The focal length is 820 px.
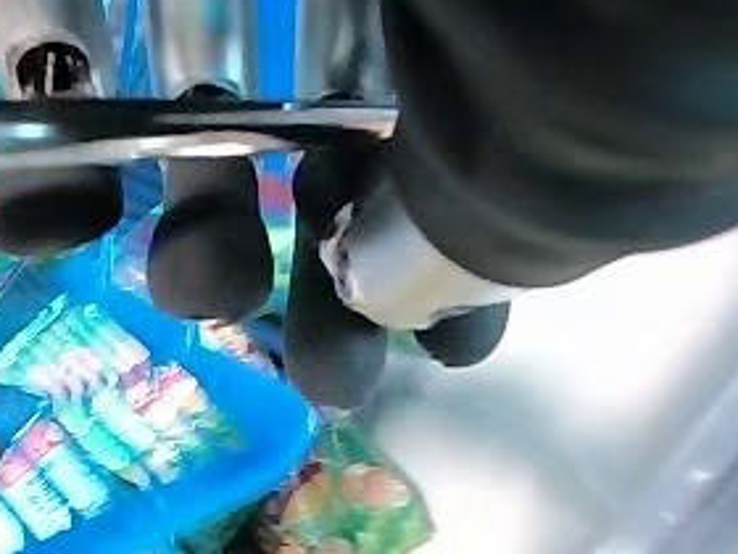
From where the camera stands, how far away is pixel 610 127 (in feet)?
0.219

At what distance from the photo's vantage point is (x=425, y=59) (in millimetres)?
74

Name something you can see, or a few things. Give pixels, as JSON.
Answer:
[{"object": "green bottle", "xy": [101, 423]}]

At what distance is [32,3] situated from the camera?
112 millimetres

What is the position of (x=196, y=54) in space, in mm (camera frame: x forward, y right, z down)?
(130, -27, -35)

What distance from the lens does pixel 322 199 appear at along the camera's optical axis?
125 mm

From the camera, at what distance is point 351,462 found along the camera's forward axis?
568 mm

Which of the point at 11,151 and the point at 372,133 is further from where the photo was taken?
the point at 372,133

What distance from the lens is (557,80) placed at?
0.065 metres

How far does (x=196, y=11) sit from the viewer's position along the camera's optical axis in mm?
126

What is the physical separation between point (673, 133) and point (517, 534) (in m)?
0.491

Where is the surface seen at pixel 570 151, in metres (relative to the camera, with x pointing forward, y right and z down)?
(0.070, 0.015, -0.010)

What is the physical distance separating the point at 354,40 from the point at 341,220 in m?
0.034

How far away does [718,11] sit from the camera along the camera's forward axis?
59 mm

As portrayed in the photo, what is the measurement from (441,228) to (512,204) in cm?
1.3

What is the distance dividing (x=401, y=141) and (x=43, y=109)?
0.137 ft
